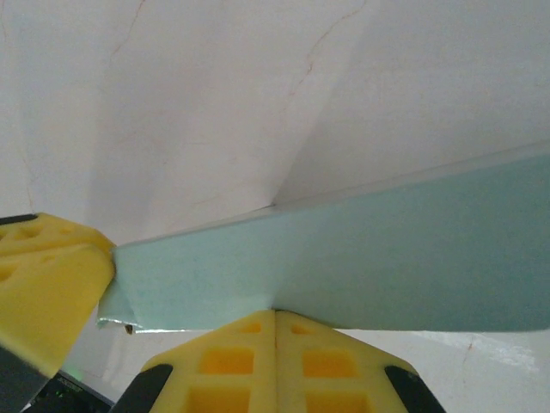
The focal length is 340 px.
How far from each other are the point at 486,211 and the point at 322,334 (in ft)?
0.14

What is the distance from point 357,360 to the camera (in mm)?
66

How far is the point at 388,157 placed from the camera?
0.20 metres

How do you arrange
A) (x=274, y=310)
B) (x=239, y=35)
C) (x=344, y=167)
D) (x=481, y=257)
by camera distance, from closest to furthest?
(x=481, y=257), (x=274, y=310), (x=344, y=167), (x=239, y=35)

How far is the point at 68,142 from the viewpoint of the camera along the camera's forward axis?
1.129 feet

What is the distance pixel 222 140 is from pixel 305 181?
0.239 feet

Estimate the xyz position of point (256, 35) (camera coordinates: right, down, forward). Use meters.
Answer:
(-0.011, -0.113, 0.223)

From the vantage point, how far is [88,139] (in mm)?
327

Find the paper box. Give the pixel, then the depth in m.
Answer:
(387,258), 0.074 m

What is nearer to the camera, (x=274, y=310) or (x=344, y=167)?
(x=274, y=310)

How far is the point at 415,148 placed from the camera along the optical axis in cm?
18.7

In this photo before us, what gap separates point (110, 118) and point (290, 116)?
0.18 m

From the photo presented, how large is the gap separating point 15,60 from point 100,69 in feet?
0.49

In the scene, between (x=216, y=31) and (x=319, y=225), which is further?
(x=216, y=31)

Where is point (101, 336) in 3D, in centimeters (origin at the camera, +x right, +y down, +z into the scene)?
(-19.1, 14.5, 37.2)

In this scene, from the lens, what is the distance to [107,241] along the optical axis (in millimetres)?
126

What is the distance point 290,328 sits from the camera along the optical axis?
0.08 metres

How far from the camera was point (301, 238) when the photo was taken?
8.4 cm
